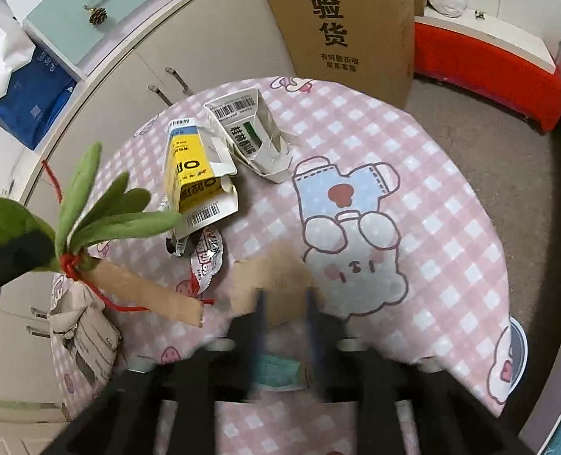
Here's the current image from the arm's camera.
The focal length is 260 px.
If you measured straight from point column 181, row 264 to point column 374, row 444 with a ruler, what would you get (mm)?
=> 217 mm.
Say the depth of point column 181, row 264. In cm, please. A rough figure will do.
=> 22 cm.
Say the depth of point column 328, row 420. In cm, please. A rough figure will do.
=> 14 cm.
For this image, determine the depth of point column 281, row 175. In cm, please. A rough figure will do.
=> 22 cm.
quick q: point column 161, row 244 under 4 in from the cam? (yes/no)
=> No.
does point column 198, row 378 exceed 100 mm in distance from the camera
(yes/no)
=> No.
